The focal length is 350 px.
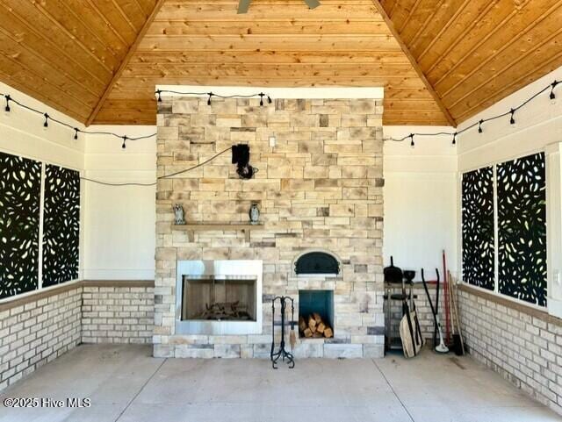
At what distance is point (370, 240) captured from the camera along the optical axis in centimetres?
439

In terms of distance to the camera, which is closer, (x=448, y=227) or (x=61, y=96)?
(x=61, y=96)

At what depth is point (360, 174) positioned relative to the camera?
174 inches

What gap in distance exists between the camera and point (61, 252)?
4465mm

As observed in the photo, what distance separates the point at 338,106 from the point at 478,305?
2.99m

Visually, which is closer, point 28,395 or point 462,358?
point 28,395

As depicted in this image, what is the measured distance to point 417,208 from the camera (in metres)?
4.96

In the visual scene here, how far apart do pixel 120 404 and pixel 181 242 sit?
5.99ft

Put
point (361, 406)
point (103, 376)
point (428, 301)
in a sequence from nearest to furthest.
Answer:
point (361, 406) → point (103, 376) → point (428, 301)

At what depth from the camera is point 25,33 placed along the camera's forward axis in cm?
313

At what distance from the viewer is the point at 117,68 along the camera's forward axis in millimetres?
4234

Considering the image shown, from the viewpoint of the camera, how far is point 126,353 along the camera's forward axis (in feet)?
14.5

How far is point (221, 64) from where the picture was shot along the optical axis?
4.11 meters

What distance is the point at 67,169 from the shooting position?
14.9 ft

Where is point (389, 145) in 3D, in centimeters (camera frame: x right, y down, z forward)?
(154, -94, 500)

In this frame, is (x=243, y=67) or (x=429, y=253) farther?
(x=429, y=253)

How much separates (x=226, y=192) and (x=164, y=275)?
129cm

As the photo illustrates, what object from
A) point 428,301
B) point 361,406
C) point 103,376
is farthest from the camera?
point 428,301

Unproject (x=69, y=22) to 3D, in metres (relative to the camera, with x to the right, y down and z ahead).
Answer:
(-1.95, -1.74, 3.25)

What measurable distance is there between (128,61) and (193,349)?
139 inches

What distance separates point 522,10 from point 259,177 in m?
2.97

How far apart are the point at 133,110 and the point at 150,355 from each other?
3212mm

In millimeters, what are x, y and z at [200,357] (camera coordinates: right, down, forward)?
(-971, 1772, 4250)
